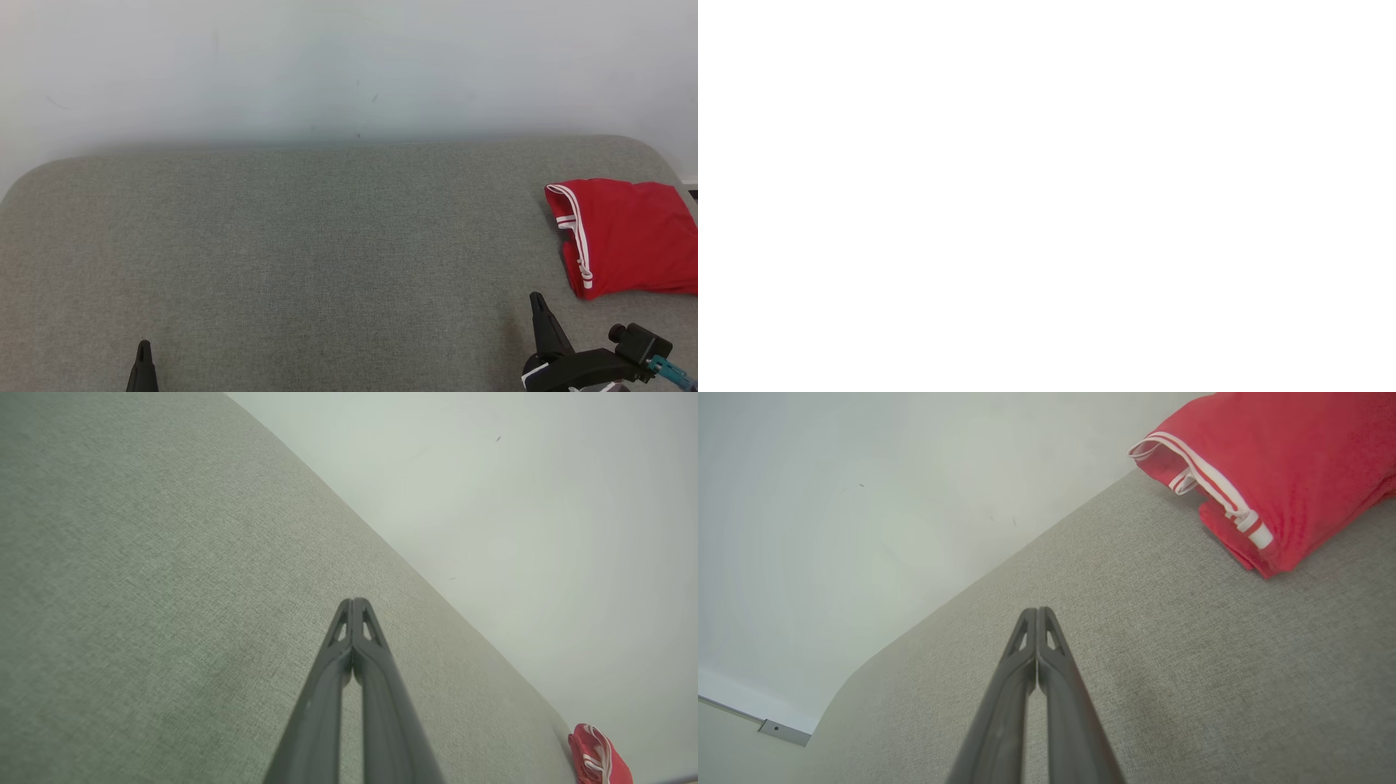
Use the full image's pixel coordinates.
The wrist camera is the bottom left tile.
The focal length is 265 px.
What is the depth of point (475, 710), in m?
0.298
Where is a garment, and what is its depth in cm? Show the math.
Position in the image: (599, 757)
Opposite edges: (573, 760), (616, 751)
Span in the image = sqrt((616 - 573)^2 + (760 - 751)^2) = 44 px
Physical span: about 6.6 cm
Depth = focal length * physical span / span in the image = 265 * 6.6 / 44 = 39.8 cm
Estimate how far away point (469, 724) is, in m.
0.274
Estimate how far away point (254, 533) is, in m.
0.219
